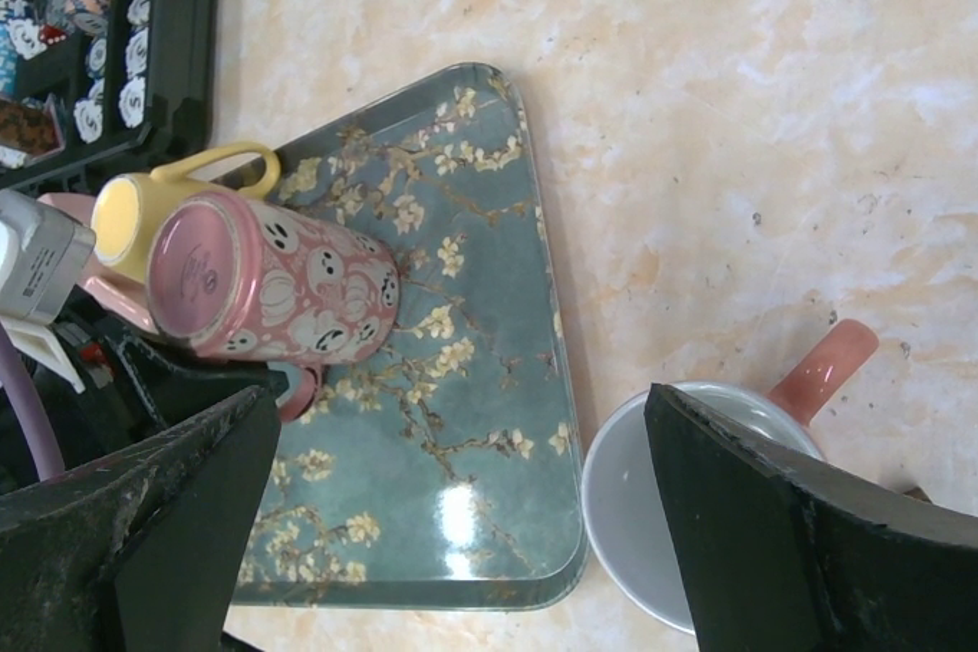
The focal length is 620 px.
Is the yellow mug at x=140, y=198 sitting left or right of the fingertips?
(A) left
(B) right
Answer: A
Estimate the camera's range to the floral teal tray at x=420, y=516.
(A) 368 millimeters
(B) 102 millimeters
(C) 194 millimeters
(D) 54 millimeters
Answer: A
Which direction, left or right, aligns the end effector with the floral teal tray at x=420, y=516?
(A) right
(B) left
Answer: B
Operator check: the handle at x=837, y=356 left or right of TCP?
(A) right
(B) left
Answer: A
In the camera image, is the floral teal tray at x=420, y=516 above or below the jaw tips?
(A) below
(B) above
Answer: A
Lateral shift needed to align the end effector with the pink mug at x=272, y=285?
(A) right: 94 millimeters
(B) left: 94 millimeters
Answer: B
